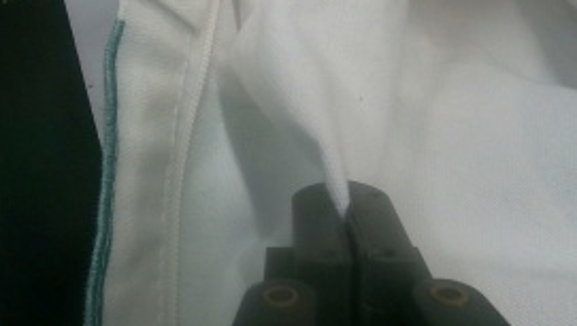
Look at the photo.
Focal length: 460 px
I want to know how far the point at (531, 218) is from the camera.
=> Depth: 0.16 m.
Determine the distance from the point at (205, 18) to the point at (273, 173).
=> Best guess: 0.07 m.
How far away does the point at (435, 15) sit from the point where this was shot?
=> Close to 0.19 m.
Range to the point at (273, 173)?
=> Roughly 0.16 m from the viewpoint.
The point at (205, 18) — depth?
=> 0.18 m from the camera.
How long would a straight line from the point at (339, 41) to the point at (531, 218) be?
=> About 0.09 m.
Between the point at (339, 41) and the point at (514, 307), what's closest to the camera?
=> Should be the point at (514, 307).
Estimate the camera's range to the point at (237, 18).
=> I'd estimate 0.19 m.
